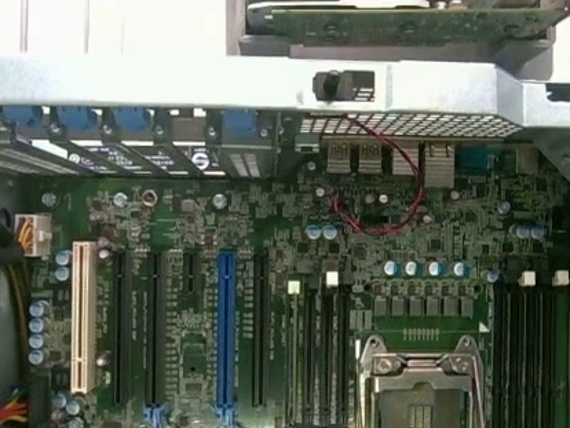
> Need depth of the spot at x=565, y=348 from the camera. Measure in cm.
32.5 cm.
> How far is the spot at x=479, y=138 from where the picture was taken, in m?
The spot at x=479, y=138 sits about 0.292 m away.
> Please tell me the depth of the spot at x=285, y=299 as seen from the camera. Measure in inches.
Estimated at 12.7 in.
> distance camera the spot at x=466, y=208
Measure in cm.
The spot at x=466, y=208 sits about 32.9 cm away.
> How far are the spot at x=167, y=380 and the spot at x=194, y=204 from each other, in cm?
I get 10.6 cm.
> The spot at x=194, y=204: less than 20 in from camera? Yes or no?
Yes
